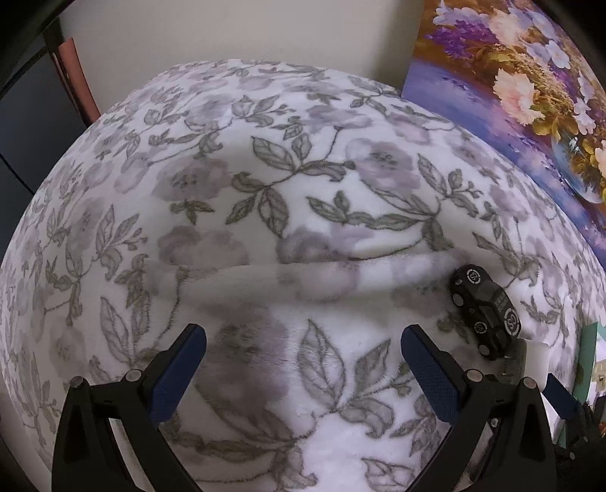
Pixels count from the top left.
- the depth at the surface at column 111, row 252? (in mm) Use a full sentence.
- The camera is separated from the surface at column 111, row 252 by 144 mm.
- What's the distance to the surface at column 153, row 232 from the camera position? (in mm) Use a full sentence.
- From the viewpoint of this photo, the surface at column 153, row 232 is 152 mm away.
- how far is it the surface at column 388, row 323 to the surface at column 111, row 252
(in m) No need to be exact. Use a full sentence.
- A straight line from the surface at column 388, row 323 to the surface at column 111, row 252 would be 0.21 m long.
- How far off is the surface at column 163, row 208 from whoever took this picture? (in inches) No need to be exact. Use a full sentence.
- The surface at column 163, row 208 has a depth from the camera of 6 in.
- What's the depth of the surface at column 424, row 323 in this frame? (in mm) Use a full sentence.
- Measured from the camera, the surface at column 424, row 323 is 129 mm away.
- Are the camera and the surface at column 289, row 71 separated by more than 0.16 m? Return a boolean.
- true
